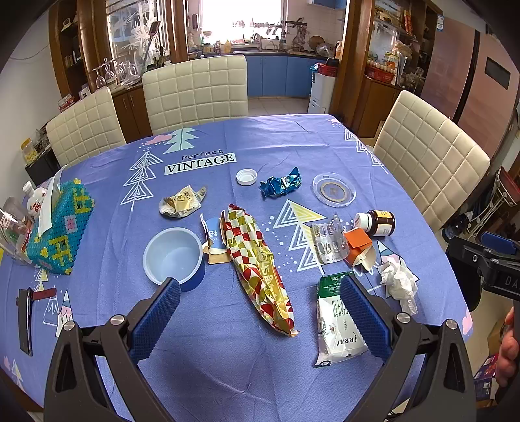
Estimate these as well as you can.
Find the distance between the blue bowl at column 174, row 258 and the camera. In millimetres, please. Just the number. 286
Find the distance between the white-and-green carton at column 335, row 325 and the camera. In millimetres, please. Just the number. 210
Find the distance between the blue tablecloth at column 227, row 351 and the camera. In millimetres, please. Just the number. 213
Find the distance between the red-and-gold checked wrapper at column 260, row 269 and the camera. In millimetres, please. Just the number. 265
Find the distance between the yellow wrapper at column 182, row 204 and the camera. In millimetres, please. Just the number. 338
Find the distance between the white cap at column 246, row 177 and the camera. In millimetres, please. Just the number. 391
